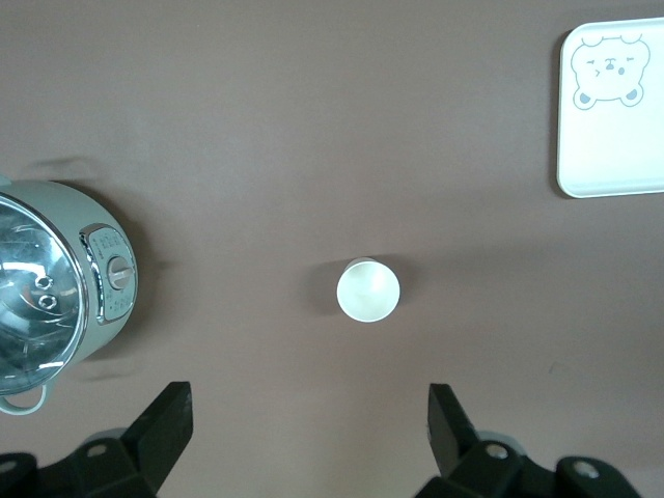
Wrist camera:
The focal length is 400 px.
Q1. Quick one: depth of the spot at (624,45)? Roughly is fine.
A1. 20in

Q2. Less than 48in from the camera: is that where the spot at (302,442) is? (Y/N)
A2. Y

Q3. The spot at (106,322) closer than the spot at (51,403)? (Y/N)
A3. Y

